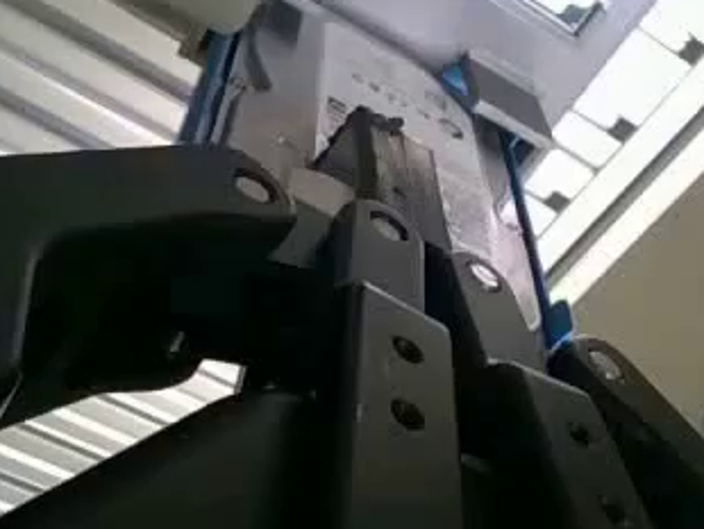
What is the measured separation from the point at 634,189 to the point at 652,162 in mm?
14

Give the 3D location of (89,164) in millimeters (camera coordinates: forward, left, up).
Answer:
(95, 28, 11)

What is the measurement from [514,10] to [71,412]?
286mm

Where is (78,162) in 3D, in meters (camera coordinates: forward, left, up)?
(0.095, 0.029, 0.011)

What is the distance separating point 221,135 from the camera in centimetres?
20.7

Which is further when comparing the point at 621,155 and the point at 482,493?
the point at 621,155

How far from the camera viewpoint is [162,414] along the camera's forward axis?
0.445 metres

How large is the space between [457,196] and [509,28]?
0.096 m

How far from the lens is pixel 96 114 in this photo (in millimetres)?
347

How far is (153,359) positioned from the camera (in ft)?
0.331

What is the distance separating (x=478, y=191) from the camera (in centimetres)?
27.0

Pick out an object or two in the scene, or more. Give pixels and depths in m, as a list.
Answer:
- disk (412, 91): 0.297 m

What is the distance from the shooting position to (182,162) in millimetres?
104

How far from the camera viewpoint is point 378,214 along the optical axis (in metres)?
0.120

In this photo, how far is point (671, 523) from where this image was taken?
0.101m

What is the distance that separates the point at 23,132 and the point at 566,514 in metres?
0.318

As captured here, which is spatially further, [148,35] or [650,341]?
[650,341]

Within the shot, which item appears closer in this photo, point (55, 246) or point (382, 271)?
point (55, 246)
